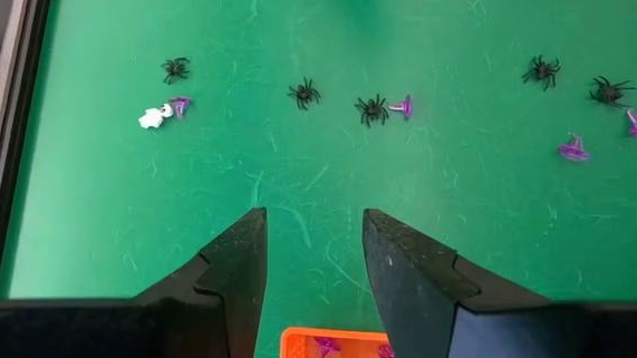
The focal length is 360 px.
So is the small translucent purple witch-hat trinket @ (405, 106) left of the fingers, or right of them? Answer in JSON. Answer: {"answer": "right"}
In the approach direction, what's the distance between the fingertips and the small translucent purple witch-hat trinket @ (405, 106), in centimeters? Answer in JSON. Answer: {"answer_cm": 24.2}
